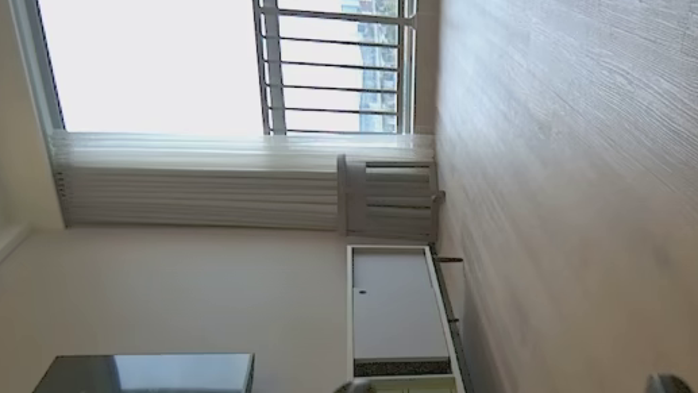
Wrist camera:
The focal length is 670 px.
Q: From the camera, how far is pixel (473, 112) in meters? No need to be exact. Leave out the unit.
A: 2.6
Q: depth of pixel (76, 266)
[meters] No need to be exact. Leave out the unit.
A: 3.9
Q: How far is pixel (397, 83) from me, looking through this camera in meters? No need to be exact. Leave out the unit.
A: 4.0
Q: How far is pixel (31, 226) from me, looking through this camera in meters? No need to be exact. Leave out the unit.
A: 4.4
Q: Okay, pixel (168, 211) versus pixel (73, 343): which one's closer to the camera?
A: pixel (73, 343)
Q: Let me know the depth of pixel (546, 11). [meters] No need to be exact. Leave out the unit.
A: 1.6
